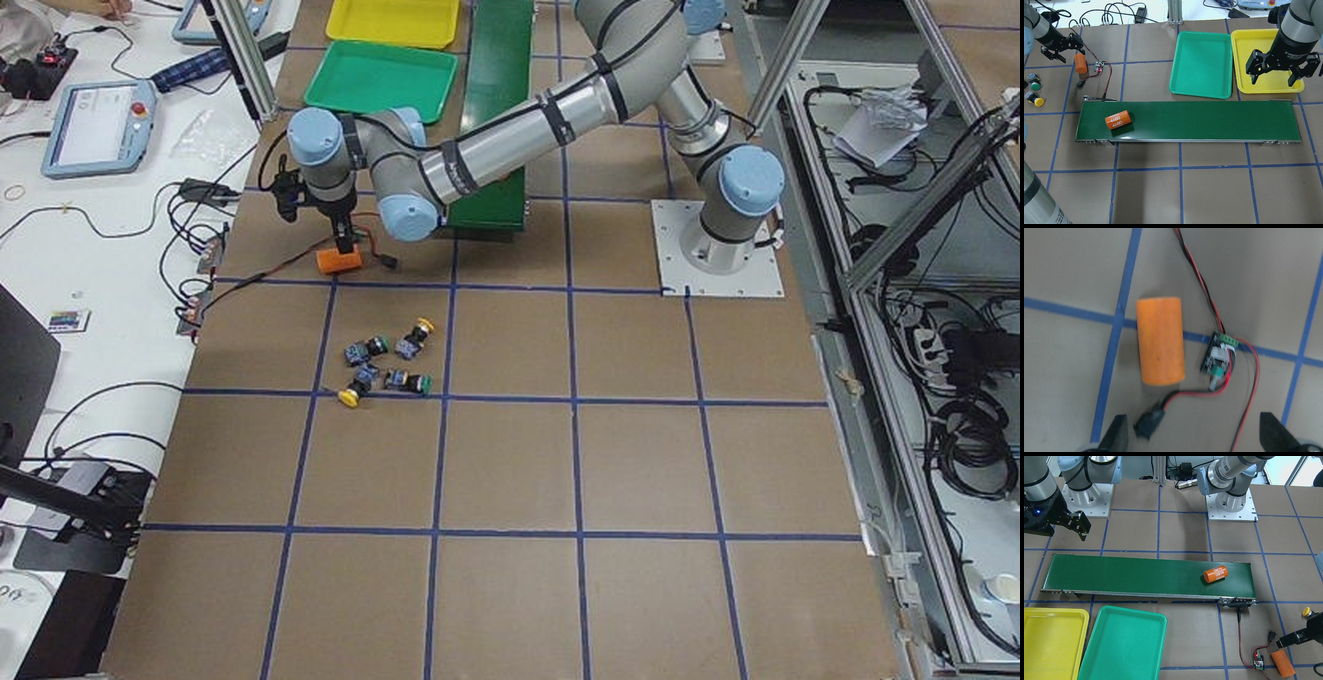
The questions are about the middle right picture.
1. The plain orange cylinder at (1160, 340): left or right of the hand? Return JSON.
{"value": "left"}
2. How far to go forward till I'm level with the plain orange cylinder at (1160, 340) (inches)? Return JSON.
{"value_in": 2.4}
